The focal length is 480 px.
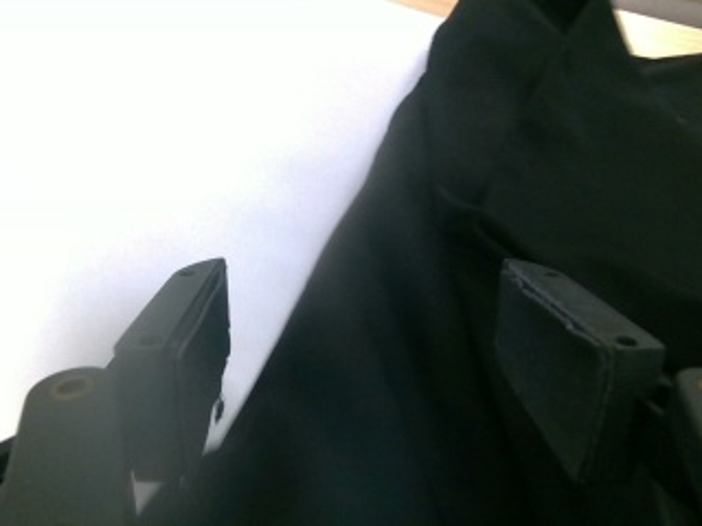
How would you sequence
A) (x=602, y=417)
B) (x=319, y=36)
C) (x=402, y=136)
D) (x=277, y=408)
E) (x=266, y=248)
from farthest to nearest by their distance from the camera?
(x=319, y=36) > (x=402, y=136) > (x=266, y=248) > (x=277, y=408) > (x=602, y=417)

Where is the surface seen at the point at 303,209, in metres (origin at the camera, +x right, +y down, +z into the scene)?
(-0.017, -0.019, 0.165)

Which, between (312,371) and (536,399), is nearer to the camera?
(536,399)

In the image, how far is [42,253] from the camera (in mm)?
148

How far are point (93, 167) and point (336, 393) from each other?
0.409 ft

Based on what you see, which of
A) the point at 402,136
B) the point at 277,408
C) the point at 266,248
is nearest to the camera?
the point at 277,408

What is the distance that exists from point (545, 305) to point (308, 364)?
67 mm

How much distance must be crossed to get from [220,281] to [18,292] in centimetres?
9.1

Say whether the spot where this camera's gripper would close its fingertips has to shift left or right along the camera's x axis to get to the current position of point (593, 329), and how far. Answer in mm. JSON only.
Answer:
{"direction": "right", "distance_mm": 34}

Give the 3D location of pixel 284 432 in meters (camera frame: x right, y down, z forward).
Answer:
(-0.016, 0.041, 0.114)

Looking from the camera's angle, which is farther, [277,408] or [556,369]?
[277,408]

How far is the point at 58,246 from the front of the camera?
15.0cm

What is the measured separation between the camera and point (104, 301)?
0.458 feet

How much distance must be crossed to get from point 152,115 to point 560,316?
17.2 centimetres

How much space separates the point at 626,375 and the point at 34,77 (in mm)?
239

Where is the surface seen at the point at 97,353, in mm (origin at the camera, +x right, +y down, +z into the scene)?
(-72, 26, 131)

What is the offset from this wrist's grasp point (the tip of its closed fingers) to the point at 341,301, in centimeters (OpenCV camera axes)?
(-0.4, 0.3, 2.9)

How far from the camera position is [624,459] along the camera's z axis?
69 mm

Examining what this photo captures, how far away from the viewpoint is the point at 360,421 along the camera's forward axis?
117mm

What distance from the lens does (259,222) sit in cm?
16.0

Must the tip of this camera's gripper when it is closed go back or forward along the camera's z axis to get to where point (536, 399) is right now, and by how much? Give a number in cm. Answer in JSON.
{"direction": "back", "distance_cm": 3.0}

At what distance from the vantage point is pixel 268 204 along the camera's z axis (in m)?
0.17

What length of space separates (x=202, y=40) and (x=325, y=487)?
201 millimetres

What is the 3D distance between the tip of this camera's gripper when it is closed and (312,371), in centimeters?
2.7

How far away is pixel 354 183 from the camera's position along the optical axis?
0.571 feet

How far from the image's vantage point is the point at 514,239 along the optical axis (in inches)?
6.50
